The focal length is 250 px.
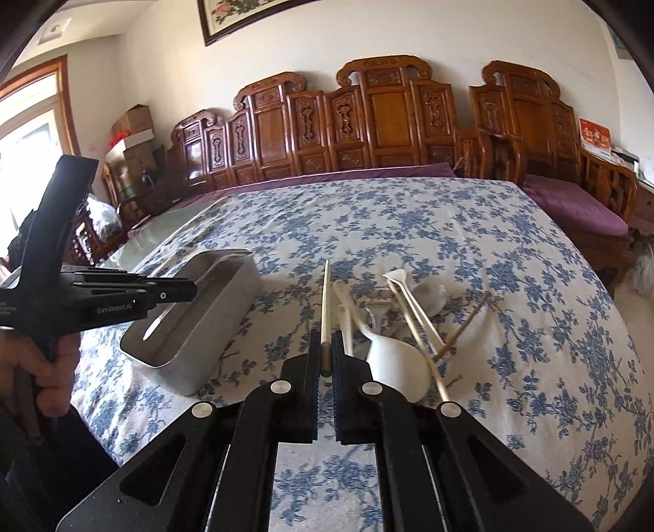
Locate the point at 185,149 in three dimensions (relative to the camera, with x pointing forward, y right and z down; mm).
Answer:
(1583, -1103, -1004)

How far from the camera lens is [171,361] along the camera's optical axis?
0.632 feet

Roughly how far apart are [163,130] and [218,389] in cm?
230.8

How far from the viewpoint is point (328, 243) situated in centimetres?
42.2

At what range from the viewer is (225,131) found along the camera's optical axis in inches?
56.18

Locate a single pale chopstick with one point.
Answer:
[325, 303]

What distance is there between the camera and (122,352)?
0.696 ft

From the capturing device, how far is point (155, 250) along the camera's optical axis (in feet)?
1.975

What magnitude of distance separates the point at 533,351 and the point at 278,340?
0.276 meters

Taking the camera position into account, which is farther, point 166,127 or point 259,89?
point 166,127

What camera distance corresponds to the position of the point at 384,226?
0.434 meters

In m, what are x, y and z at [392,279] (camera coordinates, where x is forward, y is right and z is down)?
(0.290, 0.079, 0.004)

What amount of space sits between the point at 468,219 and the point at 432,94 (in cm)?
103.6

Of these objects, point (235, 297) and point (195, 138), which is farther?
point (195, 138)

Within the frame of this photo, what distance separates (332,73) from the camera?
1.094 meters

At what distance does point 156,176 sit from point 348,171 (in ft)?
4.989

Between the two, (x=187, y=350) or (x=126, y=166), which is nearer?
(x=187, y=350)

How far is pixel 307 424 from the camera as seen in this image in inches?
2.60
